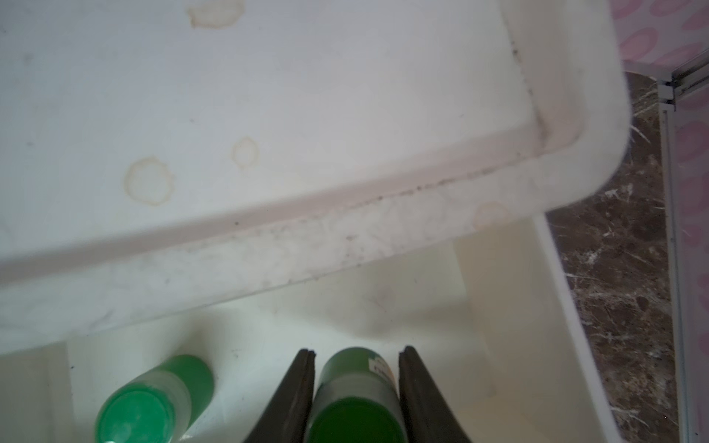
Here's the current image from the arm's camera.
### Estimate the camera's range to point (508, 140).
8.1 centimeters

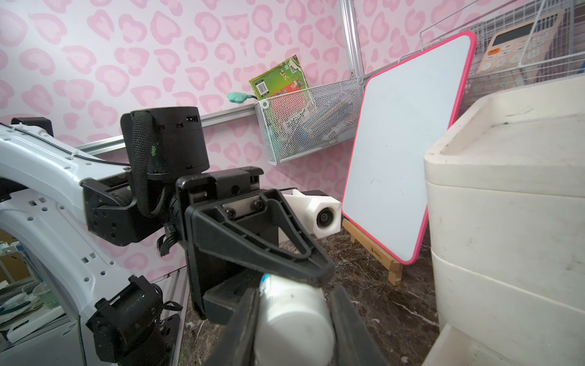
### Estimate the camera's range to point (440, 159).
18.4 centimeters

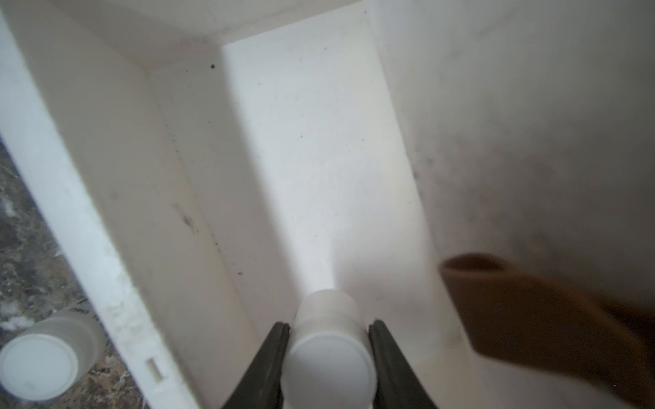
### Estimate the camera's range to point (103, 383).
14.6 centimeters

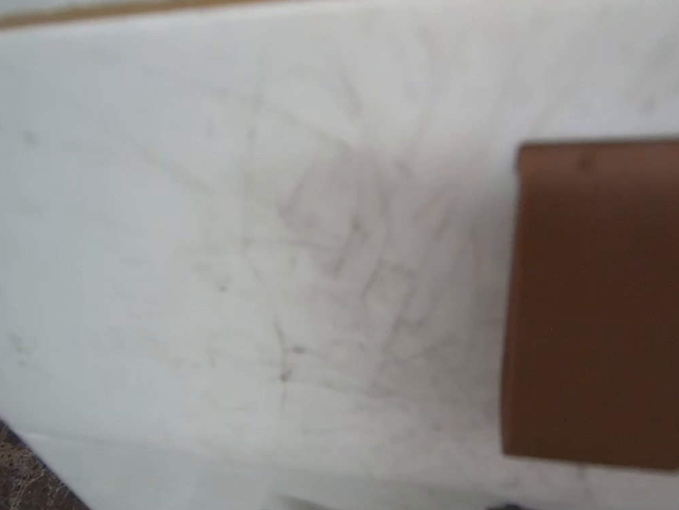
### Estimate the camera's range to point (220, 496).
10.7 centimeters

